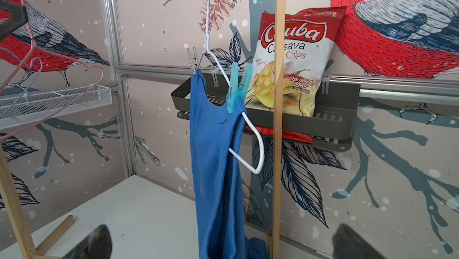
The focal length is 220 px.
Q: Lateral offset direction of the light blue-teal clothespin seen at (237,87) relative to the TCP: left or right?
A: Right.
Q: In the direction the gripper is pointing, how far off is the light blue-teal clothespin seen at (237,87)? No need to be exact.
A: Looks like 17 cm.
